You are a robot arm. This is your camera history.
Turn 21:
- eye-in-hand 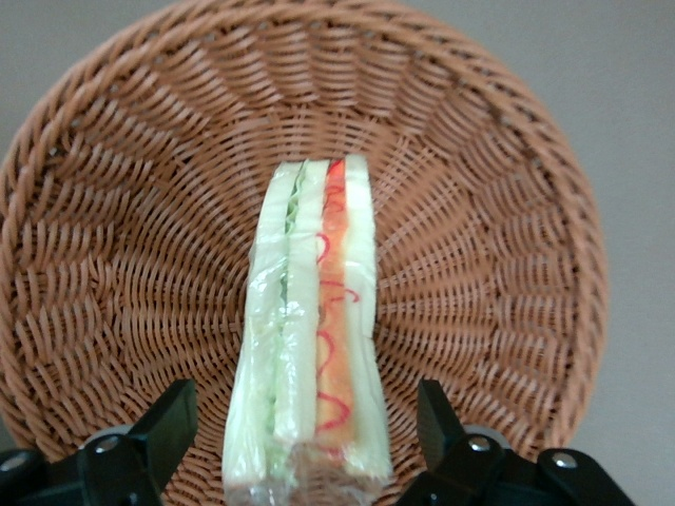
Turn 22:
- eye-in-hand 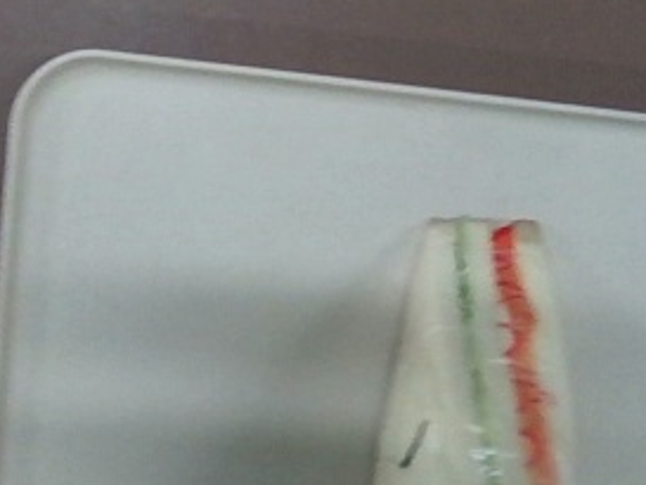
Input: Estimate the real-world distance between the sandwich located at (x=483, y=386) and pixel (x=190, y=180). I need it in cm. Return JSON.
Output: {"result_cm": 15.0}
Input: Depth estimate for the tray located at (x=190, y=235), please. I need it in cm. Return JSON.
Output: {"result_cm": 38.8}
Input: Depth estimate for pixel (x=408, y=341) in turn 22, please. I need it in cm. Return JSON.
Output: {"result_cm": 40.3}
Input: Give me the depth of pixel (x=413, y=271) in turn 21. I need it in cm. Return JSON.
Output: {"result_cm": 23.0}
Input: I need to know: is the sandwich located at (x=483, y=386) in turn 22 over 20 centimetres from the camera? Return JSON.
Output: {"result": true}
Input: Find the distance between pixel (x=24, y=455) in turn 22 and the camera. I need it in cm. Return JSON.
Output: {"result_cm": 39.1}
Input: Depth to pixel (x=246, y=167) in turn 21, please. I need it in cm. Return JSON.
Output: {"result_cm": 22.1}
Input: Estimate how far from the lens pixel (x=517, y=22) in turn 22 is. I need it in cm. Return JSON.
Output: {"result_cm": 39.4}
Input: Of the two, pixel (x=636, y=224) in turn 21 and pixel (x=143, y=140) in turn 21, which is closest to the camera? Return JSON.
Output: {"result": "pixel (x=143, y=140) in turn 21"}
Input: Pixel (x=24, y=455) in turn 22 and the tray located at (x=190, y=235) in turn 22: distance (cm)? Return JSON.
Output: {"result_cm": 12.0}
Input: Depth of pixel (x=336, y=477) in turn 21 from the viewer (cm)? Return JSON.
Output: {"result_cm": 12.1}
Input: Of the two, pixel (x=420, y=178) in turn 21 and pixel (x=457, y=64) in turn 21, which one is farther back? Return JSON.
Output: {"result": "pixel (x=420, y=178) in turn 21"}
